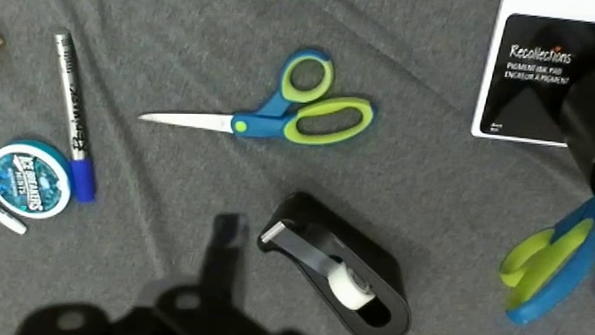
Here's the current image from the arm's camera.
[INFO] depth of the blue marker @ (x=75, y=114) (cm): 57.4
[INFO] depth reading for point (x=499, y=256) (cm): 60.7
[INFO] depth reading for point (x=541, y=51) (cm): 49.6
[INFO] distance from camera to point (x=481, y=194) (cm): 57.8
